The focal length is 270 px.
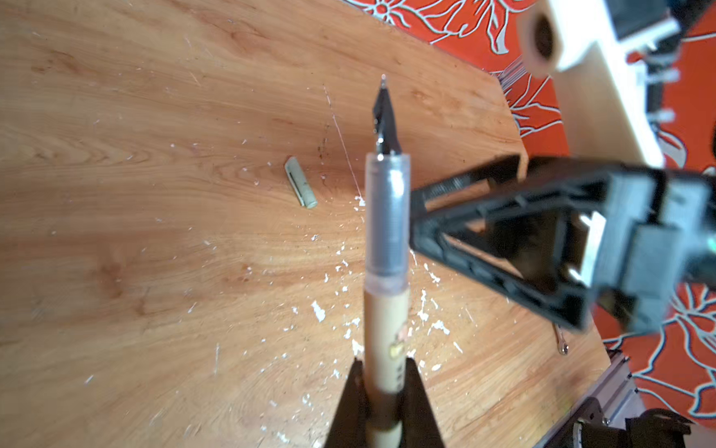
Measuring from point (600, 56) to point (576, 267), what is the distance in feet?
0.288

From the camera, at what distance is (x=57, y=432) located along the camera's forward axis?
0.190m

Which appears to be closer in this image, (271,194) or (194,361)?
(194,361)

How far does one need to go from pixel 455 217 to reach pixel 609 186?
5.7cm

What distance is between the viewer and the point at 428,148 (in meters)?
0.477

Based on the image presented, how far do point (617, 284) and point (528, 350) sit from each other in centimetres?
40.7

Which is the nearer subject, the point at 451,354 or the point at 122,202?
the point at 122,202

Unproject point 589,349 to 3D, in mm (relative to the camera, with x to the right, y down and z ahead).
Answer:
(470, 237, 529)

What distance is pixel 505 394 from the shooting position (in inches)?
14.96

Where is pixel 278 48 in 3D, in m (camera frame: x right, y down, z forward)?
(-0.106, -0.223, 0.379)

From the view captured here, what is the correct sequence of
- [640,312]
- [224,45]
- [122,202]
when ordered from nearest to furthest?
[640,312], [122,202], [224,45]

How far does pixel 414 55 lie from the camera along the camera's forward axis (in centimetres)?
55.3

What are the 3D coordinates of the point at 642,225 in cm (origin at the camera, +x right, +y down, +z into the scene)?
(11.2, 0.1, 10.0)

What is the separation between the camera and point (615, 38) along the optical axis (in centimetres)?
11.0

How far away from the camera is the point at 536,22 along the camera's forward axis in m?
0.130

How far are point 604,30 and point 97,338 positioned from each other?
34.2 centimetres

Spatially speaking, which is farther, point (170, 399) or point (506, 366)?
point (506, 366)

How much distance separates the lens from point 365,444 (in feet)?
0.247

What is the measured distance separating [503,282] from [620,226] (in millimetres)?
48

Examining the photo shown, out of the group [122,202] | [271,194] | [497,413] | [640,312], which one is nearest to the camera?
[640,312]

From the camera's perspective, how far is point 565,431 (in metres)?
0.411

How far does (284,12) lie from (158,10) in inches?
6.42

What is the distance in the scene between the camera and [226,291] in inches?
10.14
